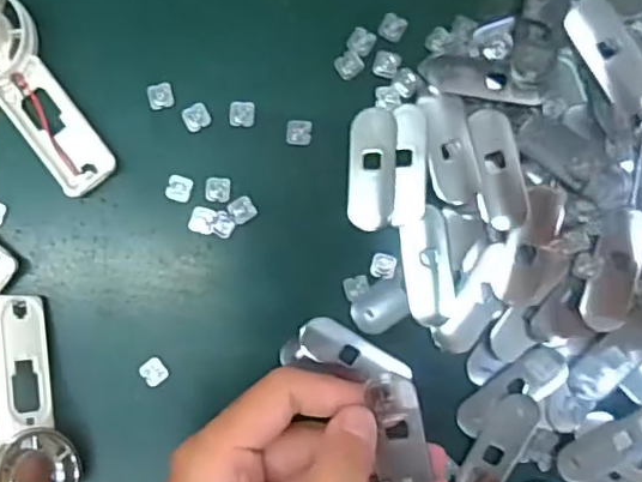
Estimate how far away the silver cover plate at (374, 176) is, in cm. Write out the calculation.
Edges: (374, 106), (370, 232)
Real size ≈ 5.2 cm
Size in pixels = √((374 − 370)² + (232 − 106)²) = 126 px
Focal length ≈ 680 px
Depth = focal length × real size ÷ size in pixels = 680 × 5.2 ÷ 126 = 28.1 cm
